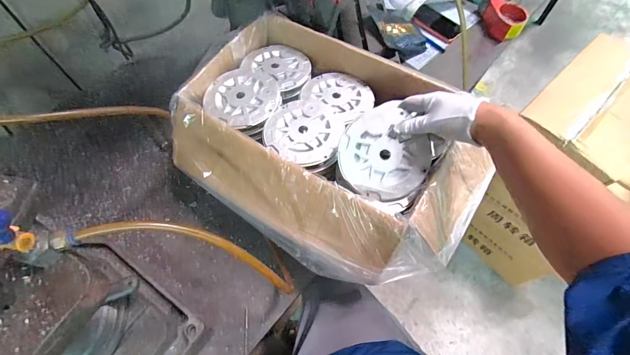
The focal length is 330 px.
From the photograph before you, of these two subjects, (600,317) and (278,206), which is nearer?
(600,317)

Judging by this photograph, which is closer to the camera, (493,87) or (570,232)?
(570,232)

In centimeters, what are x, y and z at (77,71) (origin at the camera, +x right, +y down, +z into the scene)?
(-68.2, -30.5, 94.1)

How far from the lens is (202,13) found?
1.04 metres

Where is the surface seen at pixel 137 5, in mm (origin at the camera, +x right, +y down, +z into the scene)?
(-549, -530, 1010)

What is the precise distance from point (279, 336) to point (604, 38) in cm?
124.1

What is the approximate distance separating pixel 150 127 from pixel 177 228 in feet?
1.72

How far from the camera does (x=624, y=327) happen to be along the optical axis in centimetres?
23.3

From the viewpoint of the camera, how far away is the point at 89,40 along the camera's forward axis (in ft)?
3.02

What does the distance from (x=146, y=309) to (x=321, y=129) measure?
0.42 m

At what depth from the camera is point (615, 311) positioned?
24.9 centimetres

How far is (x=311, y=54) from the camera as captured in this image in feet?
2.19

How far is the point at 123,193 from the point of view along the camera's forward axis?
2.375 ft

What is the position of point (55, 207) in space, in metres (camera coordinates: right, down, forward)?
(-0.568, 0.065, 0.715)

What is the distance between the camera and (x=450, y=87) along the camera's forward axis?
1.789 ft

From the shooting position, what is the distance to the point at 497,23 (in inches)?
34.83

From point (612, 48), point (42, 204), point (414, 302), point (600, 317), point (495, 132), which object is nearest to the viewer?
point (600, 317)

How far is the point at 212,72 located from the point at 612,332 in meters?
0.63

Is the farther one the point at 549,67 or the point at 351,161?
the point at 549,67

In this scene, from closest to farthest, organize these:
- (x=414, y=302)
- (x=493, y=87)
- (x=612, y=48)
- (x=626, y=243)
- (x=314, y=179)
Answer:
(x=626, y=243)
(x=314, y=179)
(x=612, y=48)
(x=414, y=302)
(x=493, y=87)

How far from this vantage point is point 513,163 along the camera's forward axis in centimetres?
37.9

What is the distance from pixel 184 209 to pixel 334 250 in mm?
363

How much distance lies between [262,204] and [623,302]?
0.44m
